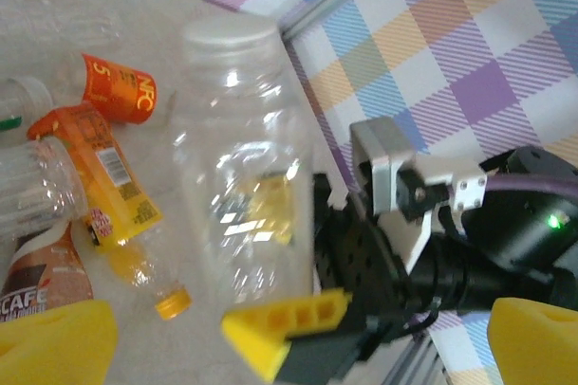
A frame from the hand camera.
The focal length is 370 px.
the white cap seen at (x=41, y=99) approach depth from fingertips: 24 centimetres
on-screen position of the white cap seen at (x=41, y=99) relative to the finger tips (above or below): above
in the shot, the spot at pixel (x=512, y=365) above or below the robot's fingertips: below
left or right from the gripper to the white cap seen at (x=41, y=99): left
